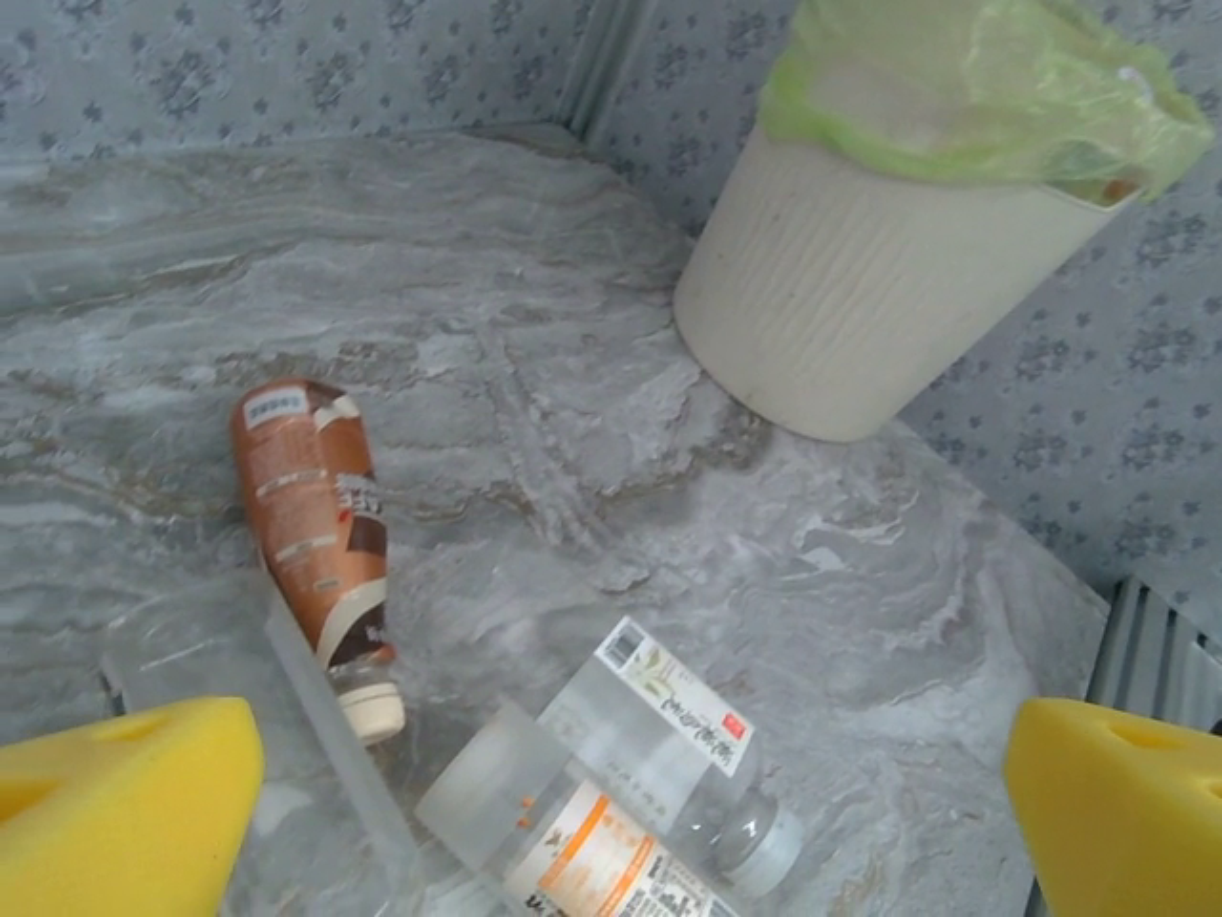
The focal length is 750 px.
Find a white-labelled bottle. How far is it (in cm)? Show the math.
Pixel: (655, 734)
Endpoints: (579, 668), (796, 861)
Size in pixels = sqrt((796 - 579)**2 + (861 - 668)**2) = 290 px
Actual size ~ 12.3 cm
Depth = focal length * actual size / size in pixels = 750 * 12.3 / 290 = 31.8 cm
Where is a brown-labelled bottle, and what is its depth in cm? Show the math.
Pixel: (298, 430)
Endpoints: (271, 572), (386, 548)
Size in pixels = sqrt((386 - 271)**2 + (572 - 548)**2) = 117 px
Actual size ~ 4.8 cm
Depth = focal length * actual size / size in pixels = 750 * 4.8 / 117 = 30.8 cm
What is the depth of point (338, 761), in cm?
29.1
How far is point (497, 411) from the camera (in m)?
0.480
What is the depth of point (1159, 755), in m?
0.073
